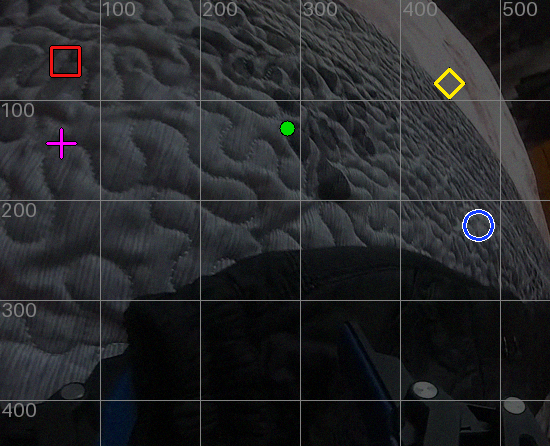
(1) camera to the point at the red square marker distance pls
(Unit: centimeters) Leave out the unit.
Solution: 11.1
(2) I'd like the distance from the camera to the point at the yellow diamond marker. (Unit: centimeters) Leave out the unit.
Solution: 47.8
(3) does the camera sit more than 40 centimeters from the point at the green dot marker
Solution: No
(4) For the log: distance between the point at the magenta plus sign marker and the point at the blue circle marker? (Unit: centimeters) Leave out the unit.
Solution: 38.8
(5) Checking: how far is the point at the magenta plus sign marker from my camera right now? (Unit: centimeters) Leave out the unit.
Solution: 10.3
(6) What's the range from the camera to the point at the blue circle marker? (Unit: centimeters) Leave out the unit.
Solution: 32.7
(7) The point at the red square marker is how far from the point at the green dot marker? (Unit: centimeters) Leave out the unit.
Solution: 11.9
